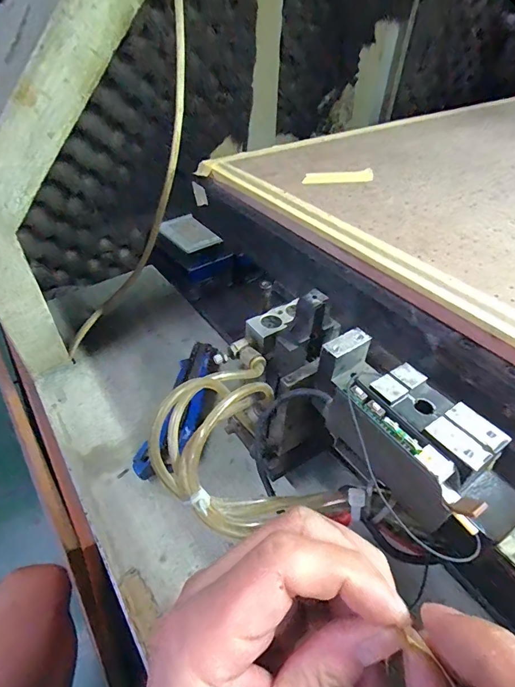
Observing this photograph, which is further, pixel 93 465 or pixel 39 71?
pixel 93 465

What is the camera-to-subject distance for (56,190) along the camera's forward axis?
49.0 cm

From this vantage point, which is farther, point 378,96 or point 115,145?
point 378,96

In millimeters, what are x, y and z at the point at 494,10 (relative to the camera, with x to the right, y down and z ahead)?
(445, -626, 772)

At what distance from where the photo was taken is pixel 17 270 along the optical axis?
1.023ft

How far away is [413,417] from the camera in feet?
0.532

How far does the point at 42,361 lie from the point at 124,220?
0.278m

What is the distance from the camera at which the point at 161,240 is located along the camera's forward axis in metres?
0.632

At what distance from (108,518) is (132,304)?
0.266 metres

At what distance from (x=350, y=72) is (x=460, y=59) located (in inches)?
11.53

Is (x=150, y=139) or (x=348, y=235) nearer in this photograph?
(x=348, y=235)

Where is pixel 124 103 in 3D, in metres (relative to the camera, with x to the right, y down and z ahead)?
(-0.163, -0.293, 0.477)

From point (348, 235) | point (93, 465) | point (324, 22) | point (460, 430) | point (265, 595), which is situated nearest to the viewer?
point (265, 595)

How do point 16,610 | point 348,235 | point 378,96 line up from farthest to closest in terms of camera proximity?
point 378,96, point 16,610, point 348,235

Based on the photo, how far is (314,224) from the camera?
0.825 feet

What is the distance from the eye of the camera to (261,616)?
0.401 feet

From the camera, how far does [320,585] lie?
12.6cm

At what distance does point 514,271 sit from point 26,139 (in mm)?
321

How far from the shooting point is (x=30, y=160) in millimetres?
276

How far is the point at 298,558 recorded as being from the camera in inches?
5.04

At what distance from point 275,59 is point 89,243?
14.71 inches

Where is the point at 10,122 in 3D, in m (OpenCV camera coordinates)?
(-0.168, -0.150, 0.260)

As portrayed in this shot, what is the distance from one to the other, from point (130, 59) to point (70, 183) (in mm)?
160
